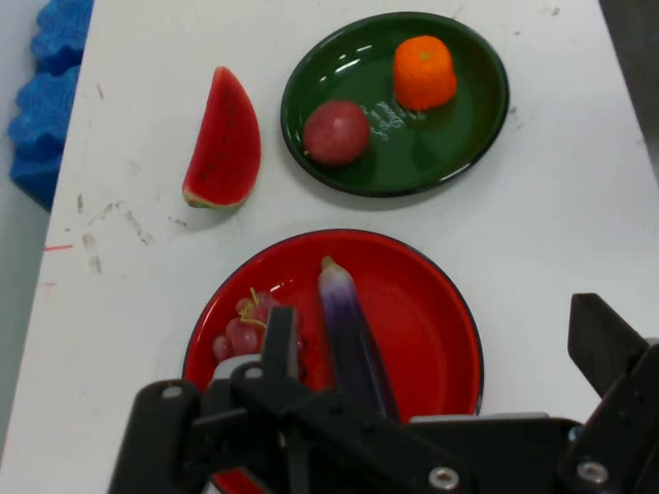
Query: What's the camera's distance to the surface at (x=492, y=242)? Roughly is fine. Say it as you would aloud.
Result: Five hundred thirty-nine millimetres.
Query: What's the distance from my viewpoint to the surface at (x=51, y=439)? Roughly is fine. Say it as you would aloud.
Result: Five hundred twenty-eight millimetres.
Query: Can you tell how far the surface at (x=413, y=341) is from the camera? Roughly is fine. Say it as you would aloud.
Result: Five hundred eight millimetres.
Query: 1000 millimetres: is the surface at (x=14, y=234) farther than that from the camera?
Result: No.
